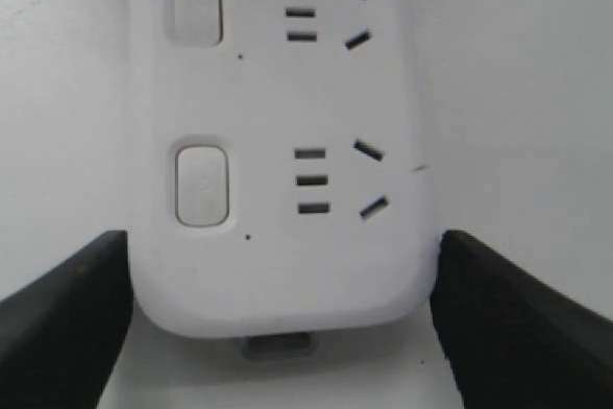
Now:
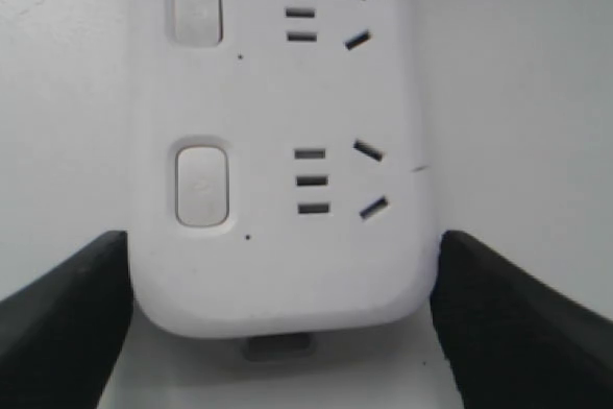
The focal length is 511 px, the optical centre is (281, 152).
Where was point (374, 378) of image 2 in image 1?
[374, 377]
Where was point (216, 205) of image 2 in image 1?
[216, 204]
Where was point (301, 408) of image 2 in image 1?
[301, 407]
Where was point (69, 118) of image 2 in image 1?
[66, 118]
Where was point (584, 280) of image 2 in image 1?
[581, 277]
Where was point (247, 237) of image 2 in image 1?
[247, 237]
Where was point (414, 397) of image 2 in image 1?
[413, 395]
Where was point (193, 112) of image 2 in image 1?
[192, 112]
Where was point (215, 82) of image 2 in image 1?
[214, 82]
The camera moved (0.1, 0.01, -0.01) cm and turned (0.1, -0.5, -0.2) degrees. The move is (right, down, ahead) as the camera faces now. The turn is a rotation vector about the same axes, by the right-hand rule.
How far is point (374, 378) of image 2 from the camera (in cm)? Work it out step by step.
Match in image 1: (374, 377)
Lens distortion: small
With the camera's turn undone = (374, 377) rotated by (-0.1, 0.5, 0.2) degrees = (378, 379)
Shift in x = 378 − 374 = 4 px, too small to triangulate
Depth by eye ≈ 13.8 cm
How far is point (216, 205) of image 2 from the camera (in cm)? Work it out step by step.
Match in image 1: (216, 204)
Lens distortion: small
With the camera's turn undone = (216, 204) rotated by (-0.1, 0.5, 0.2) degrees = (220, 205)
Shift in x = 220 − 216 = 4 px, too small to triangulate
Depth by eye ≈ 11.2 cm
